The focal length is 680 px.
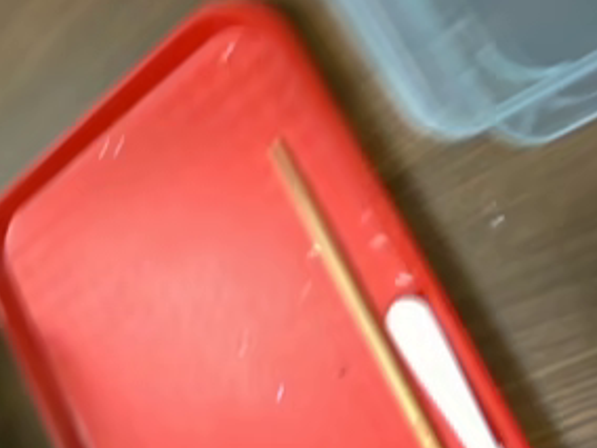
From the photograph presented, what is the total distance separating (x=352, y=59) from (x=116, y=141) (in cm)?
16.6

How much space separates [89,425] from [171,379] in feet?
0.289

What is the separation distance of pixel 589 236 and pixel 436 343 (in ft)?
0.284

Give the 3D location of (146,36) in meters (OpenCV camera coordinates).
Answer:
(-0.097, -0.118, 0.424)

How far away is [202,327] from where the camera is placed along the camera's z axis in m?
0.420

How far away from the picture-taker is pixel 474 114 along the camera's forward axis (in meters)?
0.339

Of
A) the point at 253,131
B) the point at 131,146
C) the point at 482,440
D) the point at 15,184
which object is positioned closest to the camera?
the point at 482,440

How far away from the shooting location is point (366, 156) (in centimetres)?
36.7

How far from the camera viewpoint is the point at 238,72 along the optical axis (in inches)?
15.47

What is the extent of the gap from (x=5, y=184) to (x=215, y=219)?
0.193 metres

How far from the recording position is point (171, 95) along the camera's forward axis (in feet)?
1.364

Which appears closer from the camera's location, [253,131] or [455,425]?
[455,425]

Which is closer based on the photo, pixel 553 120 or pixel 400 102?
pixel 553 120

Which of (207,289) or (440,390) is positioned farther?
(207,289)

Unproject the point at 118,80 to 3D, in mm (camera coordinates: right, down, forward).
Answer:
(-118, -94, 437)

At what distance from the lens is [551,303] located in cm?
33.3

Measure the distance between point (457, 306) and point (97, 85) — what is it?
268 millimetres

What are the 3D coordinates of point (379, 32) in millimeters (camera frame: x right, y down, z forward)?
(40, -98, 356)

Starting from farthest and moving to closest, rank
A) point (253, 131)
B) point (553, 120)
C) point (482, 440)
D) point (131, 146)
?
1. point (131, 146)
2. point (253, 131)
3. point (482, 440)
4. point (553, 120)

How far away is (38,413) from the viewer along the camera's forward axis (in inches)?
19.57

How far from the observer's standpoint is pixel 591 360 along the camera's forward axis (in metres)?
0.327

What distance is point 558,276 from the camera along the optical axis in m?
0.331

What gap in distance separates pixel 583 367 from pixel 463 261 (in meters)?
0.071
